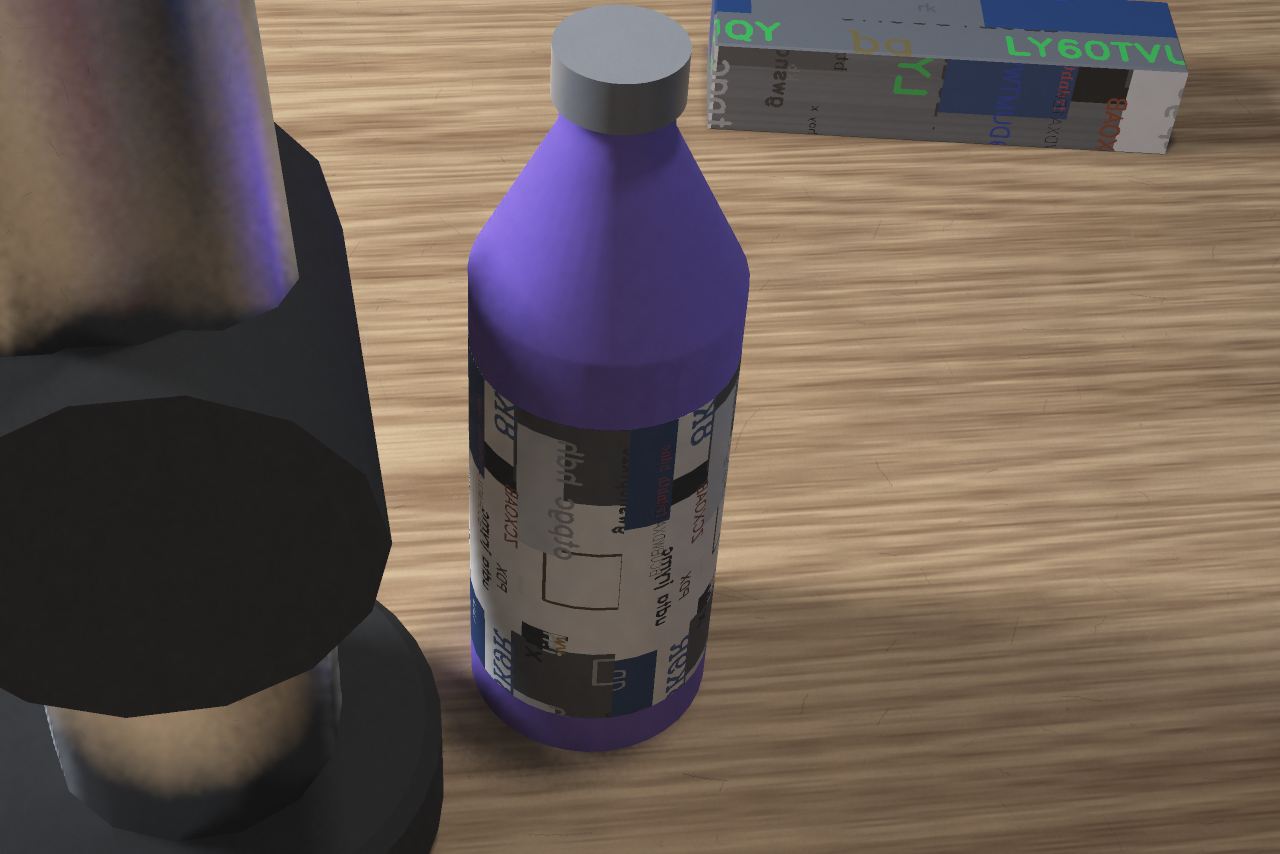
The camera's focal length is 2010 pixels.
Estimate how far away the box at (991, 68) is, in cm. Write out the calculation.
Actual size: about 17.6 cm
Edge pixels: (707, 52), (1186, 79)
Apparent size = sqrt((1186 - 707)^2 + (79 - 52)^2) = 480 px
Distance = focal length * actual size / apparent size = 2010 * 17.6 / 480 = 73.7 cm
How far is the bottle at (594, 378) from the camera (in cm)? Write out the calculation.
Actual size: about 6.4 cm
Edge pixels: (468, 378), (738, 378)
Apparent size = 738 - 468 = 270 px
Distance = focal length * actual size / apparent size = 2010 * 6.4 / 270 = 47.6 cm
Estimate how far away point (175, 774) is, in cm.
46.3
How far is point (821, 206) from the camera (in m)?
0.727
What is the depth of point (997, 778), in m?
0.550
